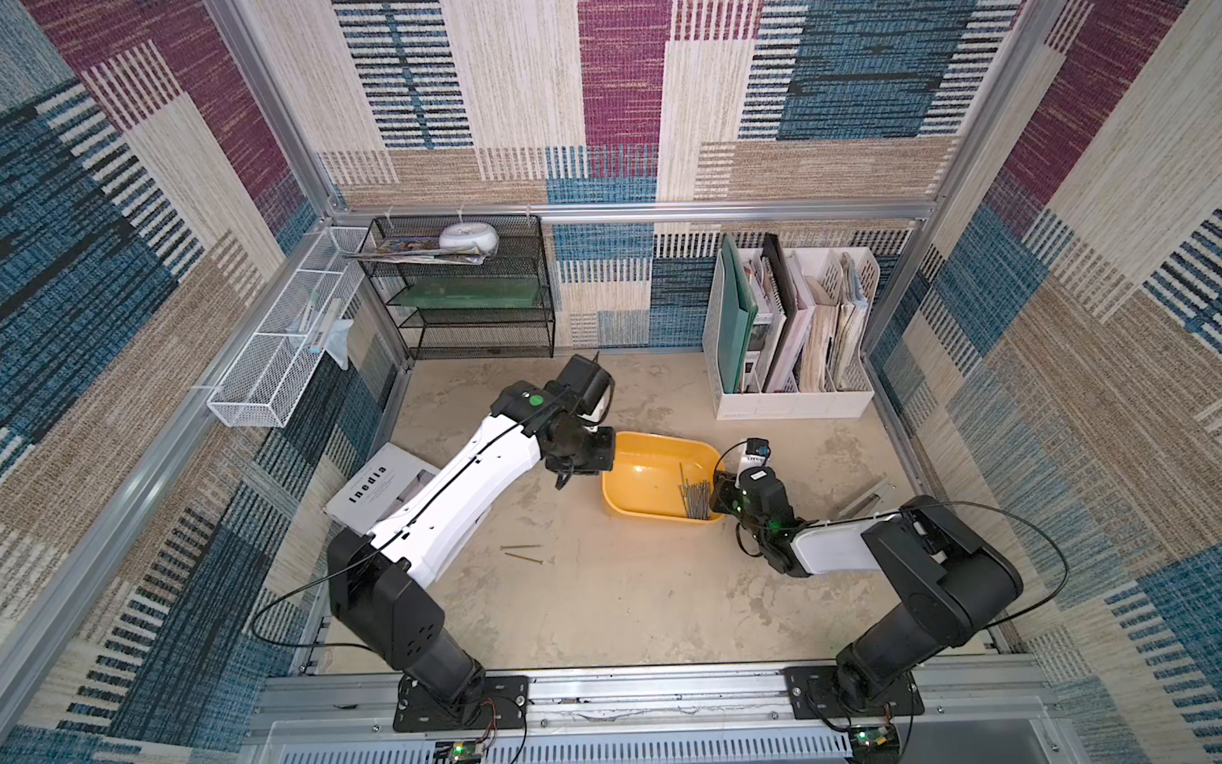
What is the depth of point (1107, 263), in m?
0.646
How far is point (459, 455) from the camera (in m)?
0.501
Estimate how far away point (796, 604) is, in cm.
84.5
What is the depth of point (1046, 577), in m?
0.753
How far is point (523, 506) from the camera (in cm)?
96.3
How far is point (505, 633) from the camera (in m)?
0.820
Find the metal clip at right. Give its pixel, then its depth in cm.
(881, 498), 94.4 cm
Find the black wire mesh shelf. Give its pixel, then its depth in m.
(454, 286), 1.077 m
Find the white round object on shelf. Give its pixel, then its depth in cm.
(469, 235), 90.1 cm
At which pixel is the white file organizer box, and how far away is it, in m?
(788, 332), 0.905 m
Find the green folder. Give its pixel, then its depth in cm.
(739, 307), 86.3 cm
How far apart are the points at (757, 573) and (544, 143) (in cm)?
86.4
